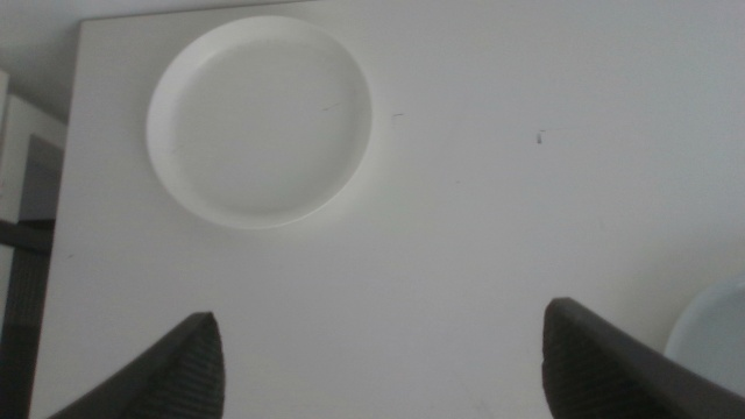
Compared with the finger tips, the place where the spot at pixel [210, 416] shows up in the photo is lower.
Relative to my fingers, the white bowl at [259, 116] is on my left.
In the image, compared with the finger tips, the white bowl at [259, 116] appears higher.
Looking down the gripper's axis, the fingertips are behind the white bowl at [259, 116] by 34.3 cm.
